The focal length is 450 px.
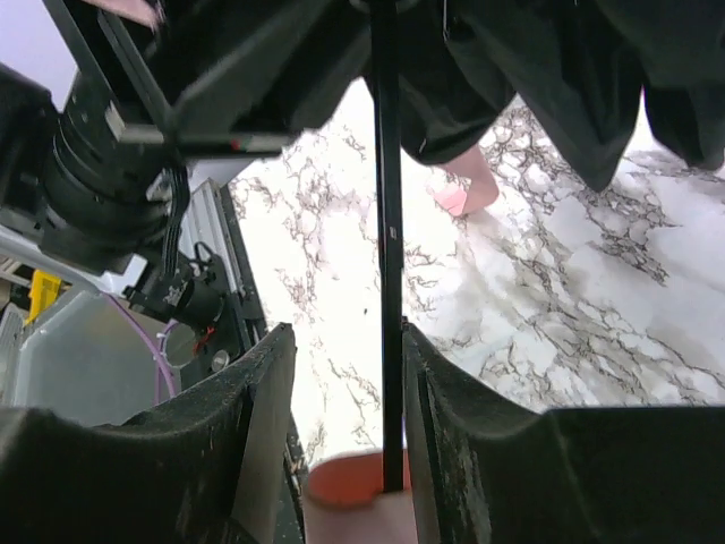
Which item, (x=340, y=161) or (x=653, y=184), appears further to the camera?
(x=340, y=161)

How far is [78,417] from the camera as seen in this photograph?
0.704 m

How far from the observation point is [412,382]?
102 mm

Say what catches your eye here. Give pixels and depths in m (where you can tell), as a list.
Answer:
- small pink handle (352, 493)
- shaft (386, 228): 0.129 m

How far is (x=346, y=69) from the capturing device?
15.1 cm

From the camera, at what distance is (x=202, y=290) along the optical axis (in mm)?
607

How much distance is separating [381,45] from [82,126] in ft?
0.416

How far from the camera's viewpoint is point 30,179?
0.206m

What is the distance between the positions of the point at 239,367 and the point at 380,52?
9.3 centimetres

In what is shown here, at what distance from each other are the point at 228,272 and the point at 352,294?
24.1 centimetres

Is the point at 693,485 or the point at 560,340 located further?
the point at 560,340

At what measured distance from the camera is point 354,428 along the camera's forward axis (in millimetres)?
457

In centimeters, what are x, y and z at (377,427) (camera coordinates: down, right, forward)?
(15.3, 1.2, 44.4)

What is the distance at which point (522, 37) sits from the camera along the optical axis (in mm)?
166

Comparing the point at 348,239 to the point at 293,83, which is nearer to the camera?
the point at 293,83

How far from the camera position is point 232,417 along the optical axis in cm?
7.8

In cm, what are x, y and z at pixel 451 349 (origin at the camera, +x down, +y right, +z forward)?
(7.5, 8.5, 44.1)

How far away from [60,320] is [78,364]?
0.158 meters
